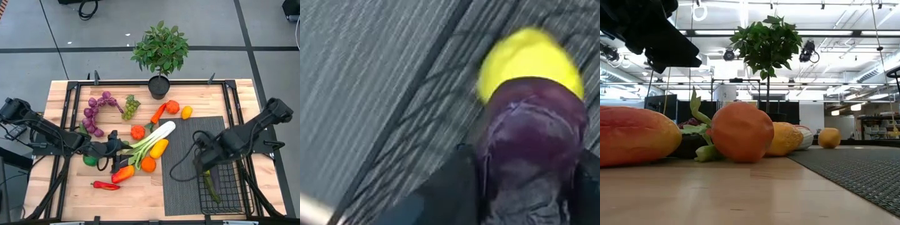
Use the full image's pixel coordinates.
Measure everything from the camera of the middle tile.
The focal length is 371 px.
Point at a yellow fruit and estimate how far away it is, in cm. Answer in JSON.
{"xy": [526, 65], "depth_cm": 23.9}
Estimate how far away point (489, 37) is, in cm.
29.8
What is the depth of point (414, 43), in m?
0.299
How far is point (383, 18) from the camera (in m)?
0.293
